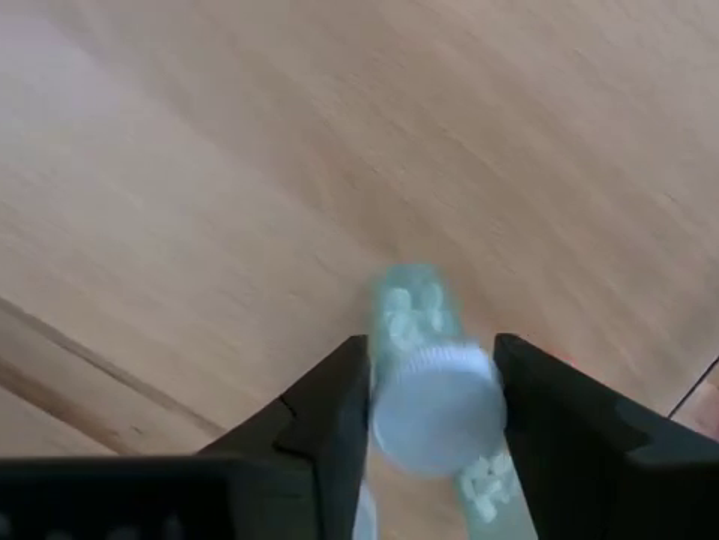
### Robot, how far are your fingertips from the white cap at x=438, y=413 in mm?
23

